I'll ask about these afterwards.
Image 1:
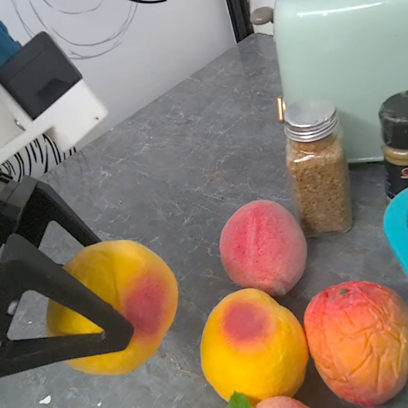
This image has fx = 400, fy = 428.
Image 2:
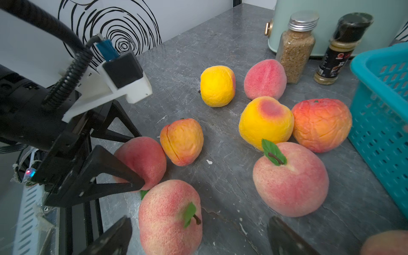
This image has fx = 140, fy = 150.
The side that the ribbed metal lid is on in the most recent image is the right.
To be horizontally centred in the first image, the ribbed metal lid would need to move left.
